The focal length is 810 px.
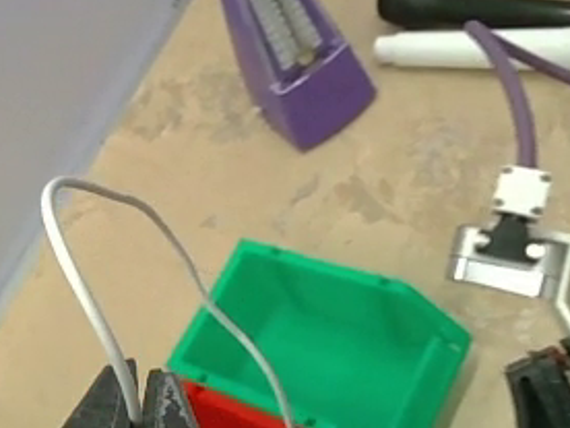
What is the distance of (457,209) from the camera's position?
68.3cm

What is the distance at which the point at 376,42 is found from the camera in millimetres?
791

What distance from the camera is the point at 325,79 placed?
0.738 m

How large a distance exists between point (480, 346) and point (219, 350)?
19.3cm

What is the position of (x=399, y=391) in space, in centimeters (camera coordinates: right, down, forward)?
(8.2, 13.0, 59.9)

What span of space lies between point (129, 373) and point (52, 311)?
66.2cm

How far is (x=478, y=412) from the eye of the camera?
1.894 ft

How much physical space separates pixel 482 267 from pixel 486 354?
292 millimetres

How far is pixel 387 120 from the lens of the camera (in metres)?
0.765

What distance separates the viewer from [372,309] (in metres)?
0.597

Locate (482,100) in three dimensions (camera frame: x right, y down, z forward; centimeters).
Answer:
(17.2, -10.0, 74.4)

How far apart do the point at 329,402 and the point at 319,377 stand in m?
0.023

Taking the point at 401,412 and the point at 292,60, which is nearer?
the point at 401,412

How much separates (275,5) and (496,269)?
0.430 m

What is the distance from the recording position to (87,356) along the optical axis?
28.04 inches

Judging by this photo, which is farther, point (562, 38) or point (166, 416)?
point (562, 38)

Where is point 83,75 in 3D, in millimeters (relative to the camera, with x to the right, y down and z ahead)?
(-226, -154, 885)

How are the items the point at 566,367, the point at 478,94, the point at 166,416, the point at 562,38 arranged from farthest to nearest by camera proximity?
the point at 478,94 > the point at 562,38 > the point at 566,367 > the point at 166,416

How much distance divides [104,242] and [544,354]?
0.539 metres

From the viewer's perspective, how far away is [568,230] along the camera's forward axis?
641 millimetres

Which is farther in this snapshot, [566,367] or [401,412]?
[401,412]

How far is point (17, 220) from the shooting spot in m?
0.828

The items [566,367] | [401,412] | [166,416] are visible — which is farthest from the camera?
[401,412]
